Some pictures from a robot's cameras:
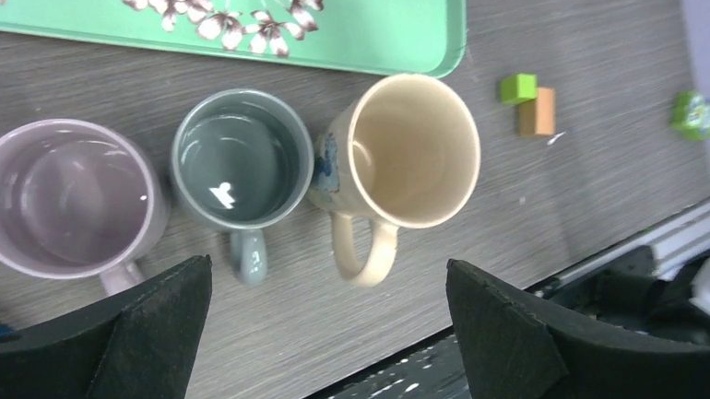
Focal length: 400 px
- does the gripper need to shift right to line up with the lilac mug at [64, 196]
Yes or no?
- No.
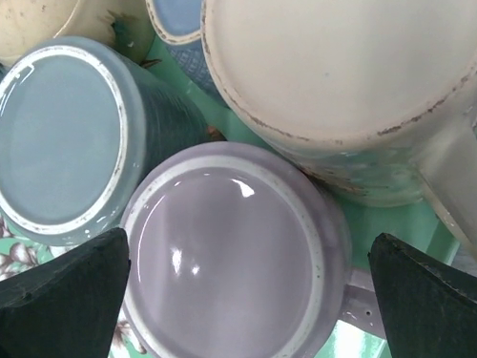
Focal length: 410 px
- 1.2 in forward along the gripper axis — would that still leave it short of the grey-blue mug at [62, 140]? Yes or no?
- Yes.
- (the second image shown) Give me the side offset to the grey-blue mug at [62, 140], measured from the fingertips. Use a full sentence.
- The arm's lateral step to align the jaws with the grey-blue mug at [62, 140] is 3.5 in to the left.
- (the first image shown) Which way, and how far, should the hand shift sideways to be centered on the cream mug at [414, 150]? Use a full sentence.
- For the fingers to line up with the cream mug at [414, 150], the hand should shift 2.5 in to the right.
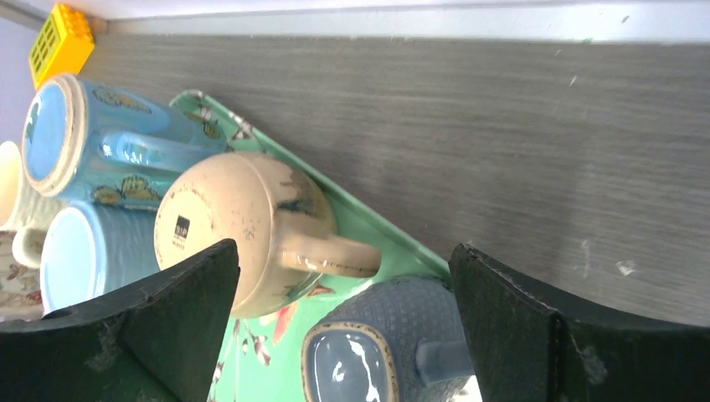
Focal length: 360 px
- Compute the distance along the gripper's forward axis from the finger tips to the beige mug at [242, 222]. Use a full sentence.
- Measured along the approach axis, the fingertips are short of the beige mug at [242, 222] by 1.1 in.
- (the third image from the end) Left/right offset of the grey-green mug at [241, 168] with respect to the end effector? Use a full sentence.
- Taken left-right from the claw, the grey-green mug at [241, 168] is located 3.0 in to the left.
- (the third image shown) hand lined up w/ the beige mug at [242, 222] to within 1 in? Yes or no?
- No.
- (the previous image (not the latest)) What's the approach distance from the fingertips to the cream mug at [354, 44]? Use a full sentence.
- Depth-wise, along the approach, the cream mug at [354, 44] lies in front of the fingers by 0.2 in.
